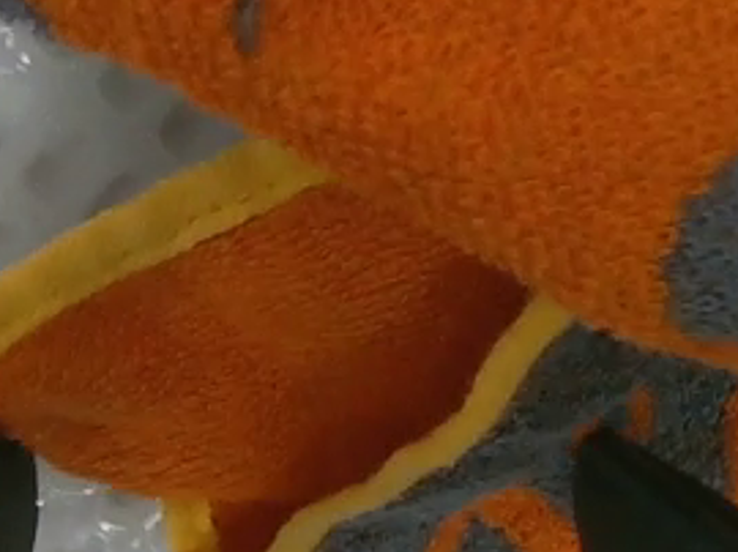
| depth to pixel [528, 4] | 8.2 cm. |
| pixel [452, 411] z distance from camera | 12.2 cm. |
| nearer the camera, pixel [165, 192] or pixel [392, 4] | Pixel [392, 4]. |
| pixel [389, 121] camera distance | 8.4 cm. |
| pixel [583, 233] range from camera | 8.6 cm. |
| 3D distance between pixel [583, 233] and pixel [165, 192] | 4.4 cm. |
